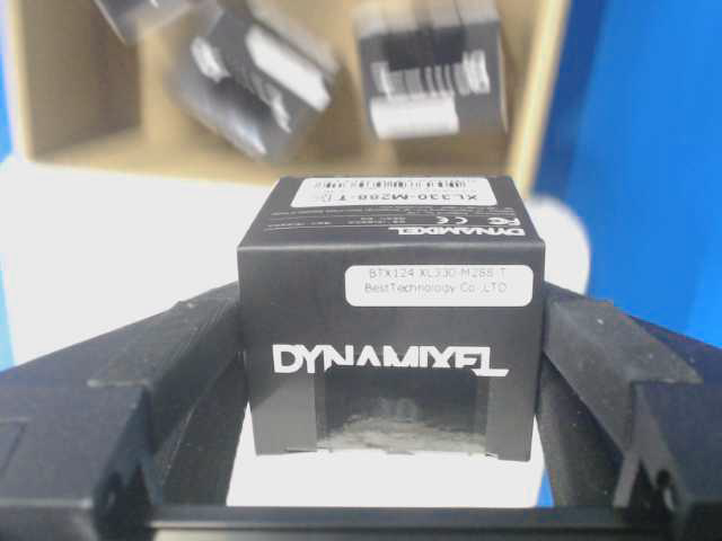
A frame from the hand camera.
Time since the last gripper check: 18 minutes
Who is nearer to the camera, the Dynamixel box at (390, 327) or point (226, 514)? point (226, 514)
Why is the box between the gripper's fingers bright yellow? The box between the fingers is actually black, with white lettering and labels.
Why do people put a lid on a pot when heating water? A lid traps heat and steam, so the water boils faster and uses less energy.
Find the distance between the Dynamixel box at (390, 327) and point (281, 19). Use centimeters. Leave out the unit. 24.0
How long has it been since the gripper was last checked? It has been 18 minutes since the last gripper check.
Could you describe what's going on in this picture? A gripper with dark fingers is holding a small black box with white printing up close to the camera. Behind it, out of focus, a tan bin holds more dark boxes with white labels. There is also a white surface below the bin and some bright blue around the edges.
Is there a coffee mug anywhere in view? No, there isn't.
